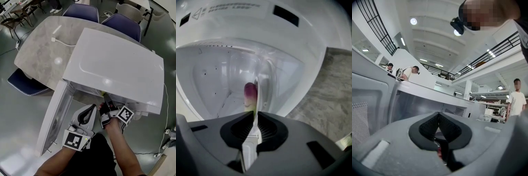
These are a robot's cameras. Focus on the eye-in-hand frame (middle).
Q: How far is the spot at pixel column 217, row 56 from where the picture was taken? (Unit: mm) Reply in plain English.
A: The distance from the camera to the spot at pixel column 217, row 56 is 121 mm.
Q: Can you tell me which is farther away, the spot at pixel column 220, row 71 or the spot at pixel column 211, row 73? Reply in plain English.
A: Comparing the spot at pixel column 220, row 71 with the spot at pixel column 211, row 73, the object at greater depth is the spot at pixel column 220, row 71.
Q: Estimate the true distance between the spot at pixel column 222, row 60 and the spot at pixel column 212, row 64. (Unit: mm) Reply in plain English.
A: The spot at pixel column 222, row 60 and the spot at pixel column 212, row 64 sit about 58 mm from each other.
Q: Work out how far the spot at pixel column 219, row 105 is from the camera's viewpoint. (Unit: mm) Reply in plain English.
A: The camera sees the spot at pixel column 219, row 105 at a depth of 197 mm.
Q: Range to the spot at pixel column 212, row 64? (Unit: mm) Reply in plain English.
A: The spot at pixel column 212, row 64 sits 117 mm from the camera.
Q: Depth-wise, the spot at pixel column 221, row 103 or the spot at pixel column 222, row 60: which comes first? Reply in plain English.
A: In the depth comparison of the spot at pixel column 221, row 103 and the spot at pixel column 222, row 60, the closer one is the spot at pixel column 222, row 60.
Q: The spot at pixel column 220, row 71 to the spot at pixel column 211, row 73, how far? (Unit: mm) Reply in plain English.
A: The vector from the spot at pixel column 220, row 71 to the spot at pixel column 211, row 73 has a length of 56 mm.
